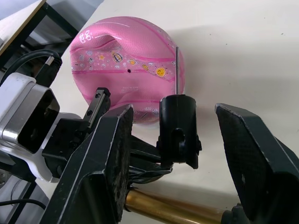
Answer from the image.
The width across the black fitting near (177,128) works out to 2 centimeters.
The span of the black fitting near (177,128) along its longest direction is 3 centimeters.
